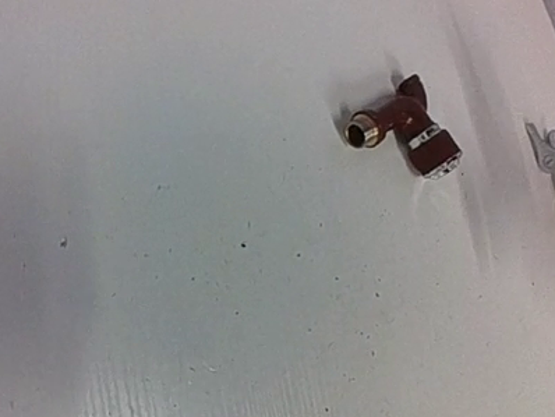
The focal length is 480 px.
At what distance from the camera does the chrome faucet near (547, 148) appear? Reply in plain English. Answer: The range from the camera to the chrome faucet near (547, 148) is 0.519 m.
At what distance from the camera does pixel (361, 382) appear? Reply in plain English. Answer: The range from the camera to pixel (361, 382) is 0.302 m.
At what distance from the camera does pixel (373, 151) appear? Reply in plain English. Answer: The range from the camera to pixel (373, 151) is 0.356 m.
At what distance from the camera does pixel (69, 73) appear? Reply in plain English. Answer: The range from the camera to pixel (69, 73) is 0.245 m.
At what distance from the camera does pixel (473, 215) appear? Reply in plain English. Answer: The range from the camera to pixel (473, 215) is 0.412 m.
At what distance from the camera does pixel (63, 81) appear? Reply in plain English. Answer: The range from the camera to pixel (63, 81) is 0.242 m.
